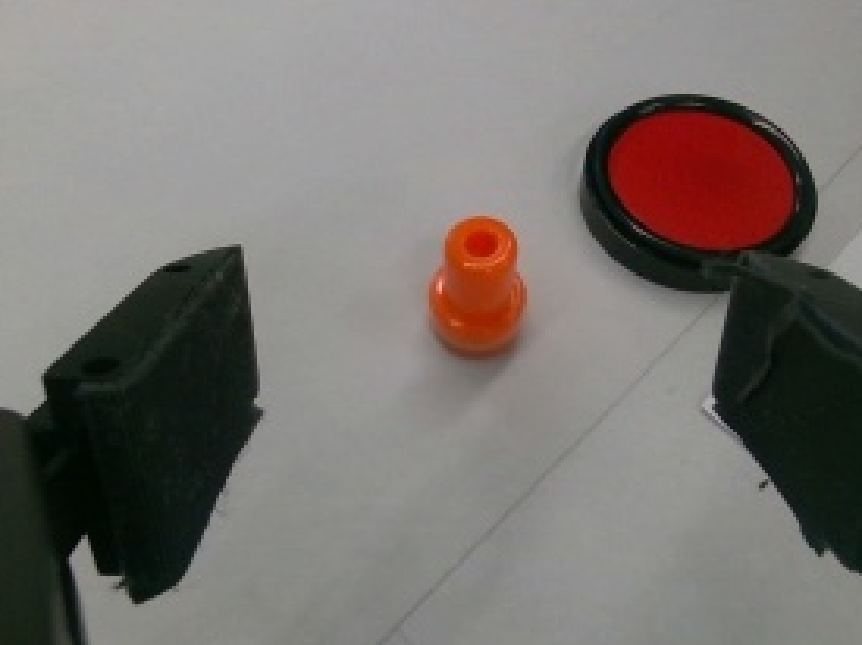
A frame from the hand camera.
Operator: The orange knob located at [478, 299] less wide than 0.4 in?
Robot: no
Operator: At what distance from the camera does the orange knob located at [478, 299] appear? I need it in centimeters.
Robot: 17.0 cm
